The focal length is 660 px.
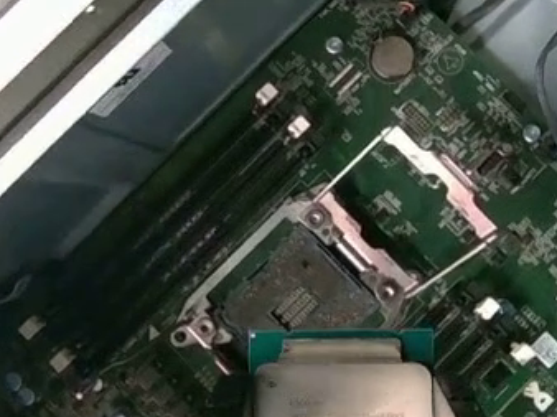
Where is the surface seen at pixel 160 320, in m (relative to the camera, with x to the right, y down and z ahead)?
(-0.054, 0.051, 0.310)

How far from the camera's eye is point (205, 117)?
30.4 centimetres

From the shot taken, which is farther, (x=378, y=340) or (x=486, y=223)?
(x=486, y=223)

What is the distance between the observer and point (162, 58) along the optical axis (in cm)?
20.4

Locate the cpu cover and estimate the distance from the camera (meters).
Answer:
[424,182], 0.302 meters

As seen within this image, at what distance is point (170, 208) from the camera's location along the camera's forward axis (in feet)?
1.01

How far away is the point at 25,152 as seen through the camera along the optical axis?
0.16 meters

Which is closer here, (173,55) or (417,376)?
(417,376)

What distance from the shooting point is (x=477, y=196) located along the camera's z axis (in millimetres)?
298

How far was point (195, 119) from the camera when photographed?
0.30 meters

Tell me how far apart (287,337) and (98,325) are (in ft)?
0.56

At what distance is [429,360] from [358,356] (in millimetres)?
19

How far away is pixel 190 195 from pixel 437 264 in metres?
0.12

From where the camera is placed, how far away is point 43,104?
0.524 feet

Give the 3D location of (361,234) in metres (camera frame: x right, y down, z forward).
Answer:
(0.037, 0.011, 0.294)

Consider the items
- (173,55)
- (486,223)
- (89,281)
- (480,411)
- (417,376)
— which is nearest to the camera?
(480,411)

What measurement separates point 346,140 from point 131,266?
0.381ft

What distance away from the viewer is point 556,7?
1.018 ft
